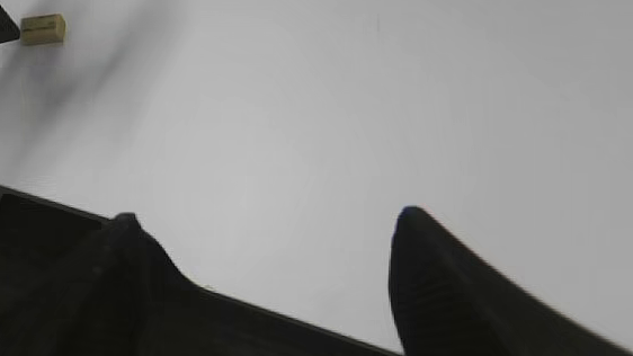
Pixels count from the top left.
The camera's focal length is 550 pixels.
[request] In the approach direction, what's the distance between the fingertips and the yellow eraser, in cm?
[reply] Roughly 34.5 centimeters.
[request] Compared with the jaws, is the yellow eraser on the left or the right?
[reply] Left.
